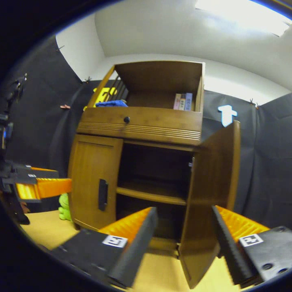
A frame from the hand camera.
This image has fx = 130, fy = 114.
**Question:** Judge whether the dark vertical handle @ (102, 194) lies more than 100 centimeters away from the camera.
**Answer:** No

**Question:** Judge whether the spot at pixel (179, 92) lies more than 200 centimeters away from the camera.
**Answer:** No

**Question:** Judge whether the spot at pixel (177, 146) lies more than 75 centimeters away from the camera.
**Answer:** No

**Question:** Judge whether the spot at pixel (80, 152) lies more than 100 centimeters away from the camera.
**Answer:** No

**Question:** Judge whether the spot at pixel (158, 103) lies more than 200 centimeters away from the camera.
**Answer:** No

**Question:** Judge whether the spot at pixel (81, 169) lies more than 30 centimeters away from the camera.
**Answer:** Yes

